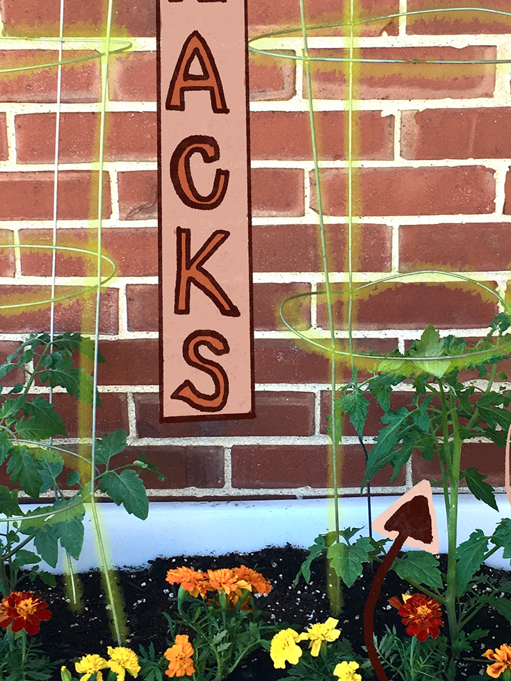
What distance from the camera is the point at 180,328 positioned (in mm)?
1440

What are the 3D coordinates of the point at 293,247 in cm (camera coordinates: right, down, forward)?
(6, -14, 164)

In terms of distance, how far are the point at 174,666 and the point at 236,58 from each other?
75cm

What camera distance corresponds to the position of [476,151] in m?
1.60

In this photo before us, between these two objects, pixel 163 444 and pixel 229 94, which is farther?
pixel 163 444

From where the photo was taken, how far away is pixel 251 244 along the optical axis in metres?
1.51

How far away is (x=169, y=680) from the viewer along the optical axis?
1.49 m

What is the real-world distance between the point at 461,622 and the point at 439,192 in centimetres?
59

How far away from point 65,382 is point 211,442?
1.02ft

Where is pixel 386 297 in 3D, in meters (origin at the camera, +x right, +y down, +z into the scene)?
(0.19, -0.06, 1.67)

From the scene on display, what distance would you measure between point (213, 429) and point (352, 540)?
267mm

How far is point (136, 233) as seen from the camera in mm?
1637

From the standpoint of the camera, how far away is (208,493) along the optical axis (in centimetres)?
177

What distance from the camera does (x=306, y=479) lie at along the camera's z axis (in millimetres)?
1765

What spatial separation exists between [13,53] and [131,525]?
2.31 ft

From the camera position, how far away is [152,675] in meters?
1.46

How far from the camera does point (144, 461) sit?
170 centimetres

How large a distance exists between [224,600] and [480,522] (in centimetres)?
40

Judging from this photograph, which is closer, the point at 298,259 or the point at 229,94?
the point at 229,94

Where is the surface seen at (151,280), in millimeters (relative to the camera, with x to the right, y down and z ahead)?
(-153, -90, 1658)
